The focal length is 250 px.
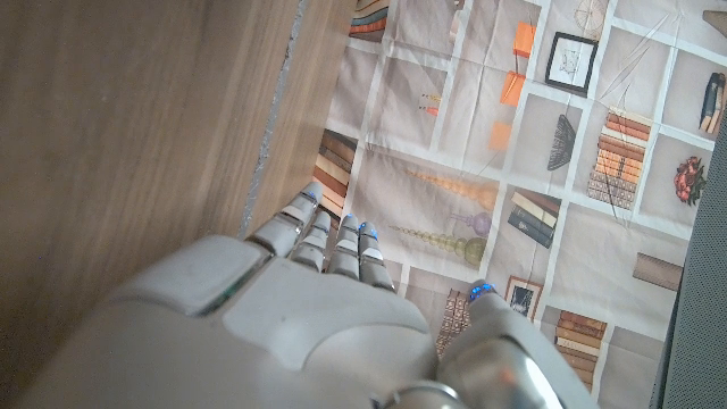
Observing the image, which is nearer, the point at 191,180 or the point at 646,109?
the point at 191,180

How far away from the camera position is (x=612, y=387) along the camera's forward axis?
21.78 inches

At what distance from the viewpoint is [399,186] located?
54.0 centimetres

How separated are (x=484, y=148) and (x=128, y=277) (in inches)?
22.68

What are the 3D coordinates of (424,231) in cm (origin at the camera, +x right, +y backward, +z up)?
(12.1, -54.2, -3.5)

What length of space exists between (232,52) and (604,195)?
71.4 centimetres

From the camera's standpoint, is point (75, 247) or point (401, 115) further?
point (401, 115)

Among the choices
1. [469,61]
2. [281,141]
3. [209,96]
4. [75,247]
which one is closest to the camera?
[75,247]

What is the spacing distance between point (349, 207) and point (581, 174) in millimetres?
502

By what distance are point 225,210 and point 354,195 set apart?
331 millimetres

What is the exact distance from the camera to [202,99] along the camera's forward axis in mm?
161

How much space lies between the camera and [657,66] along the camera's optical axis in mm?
547

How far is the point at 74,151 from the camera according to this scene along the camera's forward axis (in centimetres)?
9.9

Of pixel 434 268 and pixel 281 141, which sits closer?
pixel 281 141

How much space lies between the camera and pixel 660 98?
1.799ft

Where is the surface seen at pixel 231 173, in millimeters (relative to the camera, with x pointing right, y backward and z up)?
(-115, -215, 32)

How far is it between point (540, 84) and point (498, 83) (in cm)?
9.0

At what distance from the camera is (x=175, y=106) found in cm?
14.1

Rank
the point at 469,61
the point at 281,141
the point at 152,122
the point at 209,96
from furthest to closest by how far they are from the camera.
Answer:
the point at 469,61, the point at 281,141, the point at 209,96, the point at 152,122

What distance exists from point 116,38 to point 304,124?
0.969 ft

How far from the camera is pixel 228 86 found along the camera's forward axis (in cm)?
18.3

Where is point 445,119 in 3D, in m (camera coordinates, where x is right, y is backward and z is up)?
(0.166, -0.540, 0.184)

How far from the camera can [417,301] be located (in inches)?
20.95
